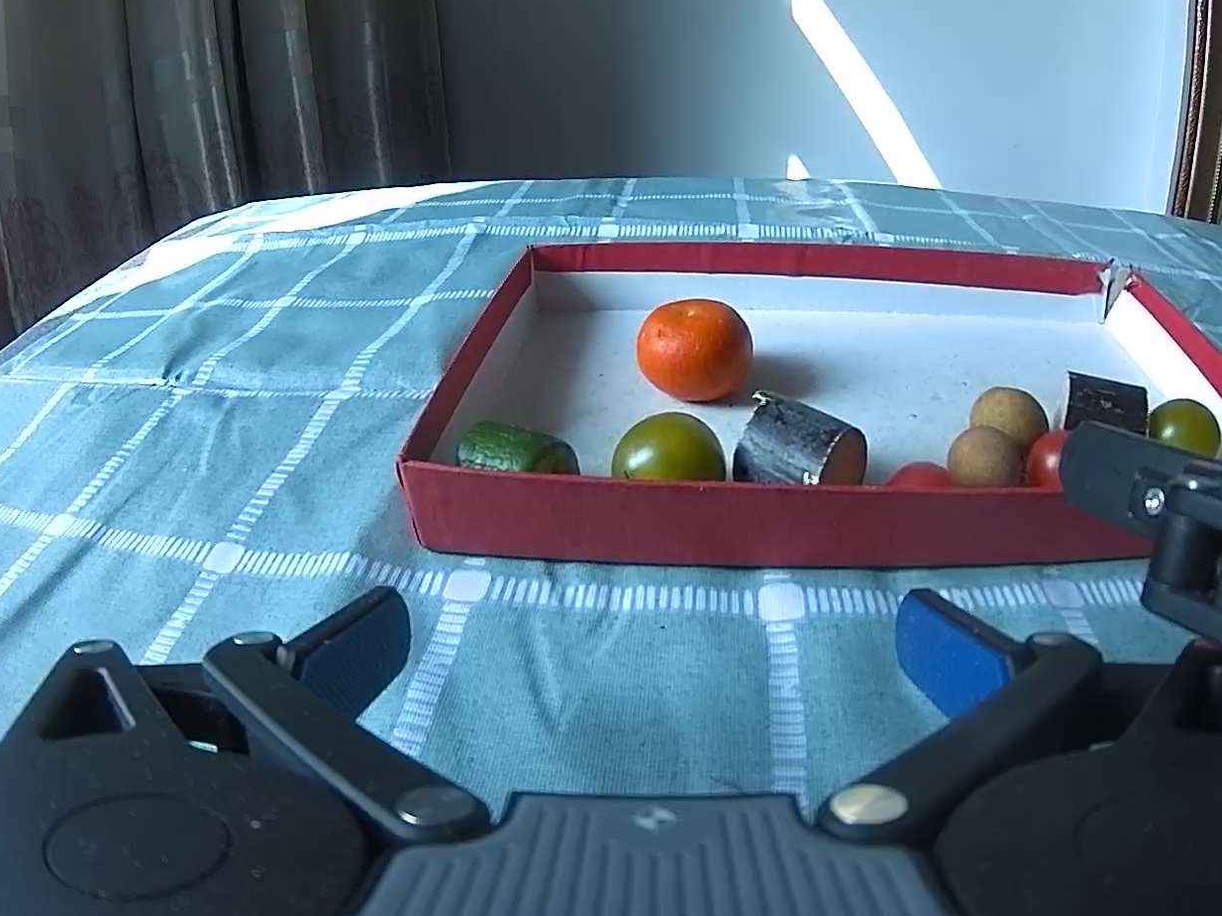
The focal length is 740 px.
Question: Determine the physical width of the tangerine.
Answer: ~4.4 cm.

Question: How far is it from the shallow red box at (875, 335) over to the green tomato at (666, 447)?
Answer: ~16.5 cm.

Question: Given the shallow red box and the tangerine, return the one farther from the camera.
Answer: The shallow red box.

Question: Depth estimate for the green tomato at (666, 447), please.
Answer: ~21.5 cm.

